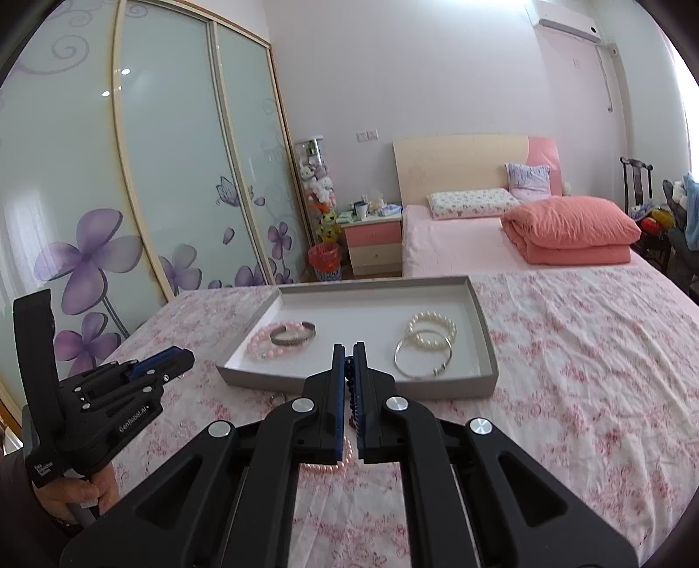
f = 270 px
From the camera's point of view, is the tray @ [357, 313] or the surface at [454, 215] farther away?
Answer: the surface at [454, 215]
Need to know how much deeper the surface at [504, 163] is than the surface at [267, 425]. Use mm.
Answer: 1707 millimeters
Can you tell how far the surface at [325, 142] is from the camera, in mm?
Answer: 2084 millimeters
